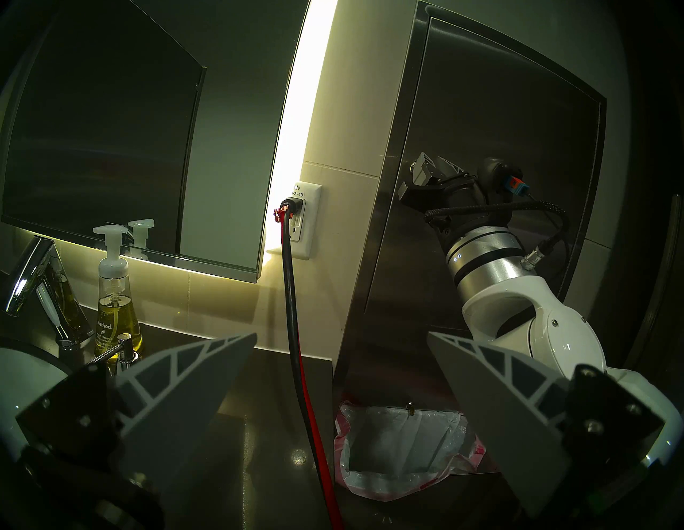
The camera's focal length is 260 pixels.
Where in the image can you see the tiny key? I don't see a tiny key.
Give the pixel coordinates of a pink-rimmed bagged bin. (x=399, y=443)
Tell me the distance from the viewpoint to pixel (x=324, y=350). 18.8 inches, roughly.
